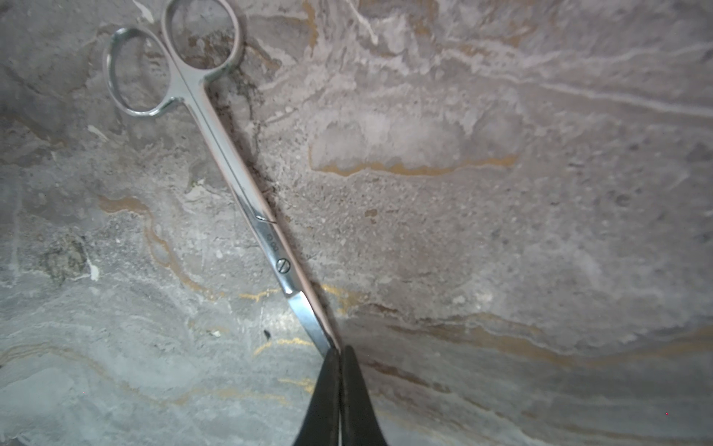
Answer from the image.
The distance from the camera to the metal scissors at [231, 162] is 9.6 centimeters.
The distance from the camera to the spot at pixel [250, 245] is 10.4 centimeters.
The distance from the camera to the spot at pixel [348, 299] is 9.6 centimeters.
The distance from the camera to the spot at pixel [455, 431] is 9.3 centimeters.
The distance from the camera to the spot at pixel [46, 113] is 12.1 centimeters.
